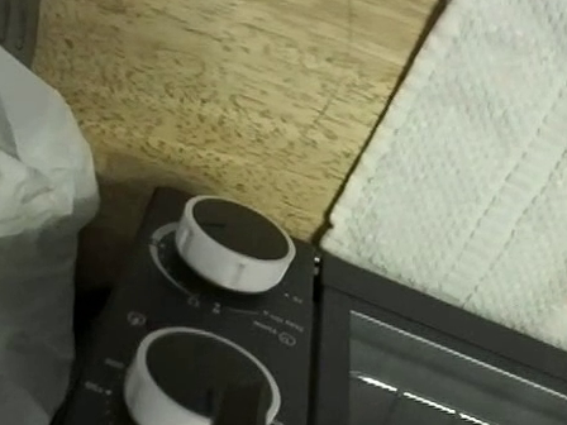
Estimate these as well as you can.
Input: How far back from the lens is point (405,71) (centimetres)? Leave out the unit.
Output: 38.8
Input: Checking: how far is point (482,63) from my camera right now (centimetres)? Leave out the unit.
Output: 38.2
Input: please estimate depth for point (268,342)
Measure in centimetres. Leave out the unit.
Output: 31.5
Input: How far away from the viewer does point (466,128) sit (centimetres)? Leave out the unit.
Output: 39.2
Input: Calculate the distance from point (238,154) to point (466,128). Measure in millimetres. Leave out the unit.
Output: 97
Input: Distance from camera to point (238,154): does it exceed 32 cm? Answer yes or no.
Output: Yes
